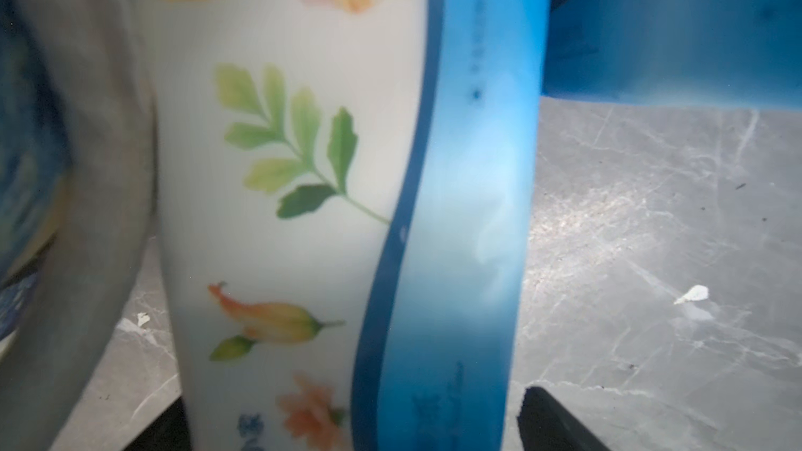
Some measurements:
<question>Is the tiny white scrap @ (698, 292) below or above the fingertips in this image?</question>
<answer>above</answer>
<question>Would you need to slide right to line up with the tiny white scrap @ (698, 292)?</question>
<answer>yes</answer>
